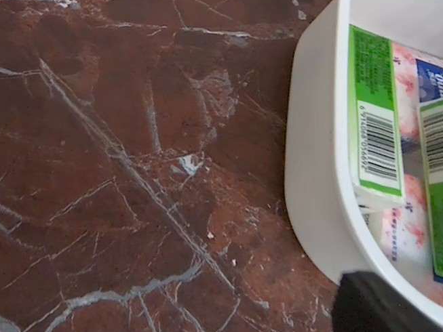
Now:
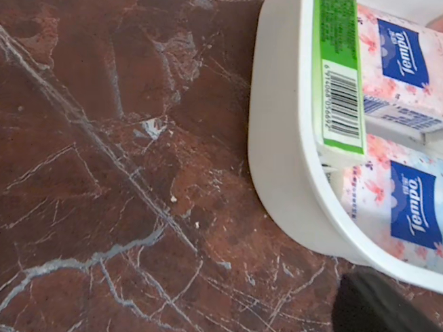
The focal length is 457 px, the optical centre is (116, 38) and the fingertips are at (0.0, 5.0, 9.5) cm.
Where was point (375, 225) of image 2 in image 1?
[416, 269]
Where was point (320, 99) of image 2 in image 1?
[356, 139]
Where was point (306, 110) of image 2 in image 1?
[343, 147]
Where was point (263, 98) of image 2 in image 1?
[299, 136]
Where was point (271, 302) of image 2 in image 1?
out of view
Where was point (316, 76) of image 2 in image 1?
[352, 115]
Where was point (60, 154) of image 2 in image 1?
[100, 188]
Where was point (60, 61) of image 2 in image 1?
[100, 98]
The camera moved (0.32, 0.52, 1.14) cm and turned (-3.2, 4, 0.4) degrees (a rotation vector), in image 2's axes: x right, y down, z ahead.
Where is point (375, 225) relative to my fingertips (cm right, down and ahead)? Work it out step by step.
In image 1: (416, 269)
Lens distortion: small
Without the rotation = (416, 269) rotated by (3.2, -4, -0.4) degrees = (367, 227)
Shift in x = 367 - 375 = -8 px, too small to triangulate
Depth ≈ 20.4 cm
Right of the camera ≈ 11.6 cm
Down from the camera ≈ 7.9 cm
From the fingertips = (right, down, depth) - fingertips = (11.6, 7.9, 20.4) - (0.0, 5.0, 9.5) = (11.6, 2.9, 10.9) cm
If I closed now, would that point be between the fingertips? no
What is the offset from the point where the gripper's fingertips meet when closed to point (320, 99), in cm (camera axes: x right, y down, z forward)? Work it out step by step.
In image 1: (356, 139)
Lens distortion: small, but non-square pixels can throw off triangulation
Depth ≈ 19.2 cm
Right of the camera ≈ 8.6 cm
Down from the camera ≈ 2.4 cm
From the fingertips = (right, down, depth) - fingertips = (8.6, 2.4, 19.2) - (0.0, 5.0, 9.5) = (8.6, -2.6, 9.7) cm
If I closed now, would that point be between the fingertips? no
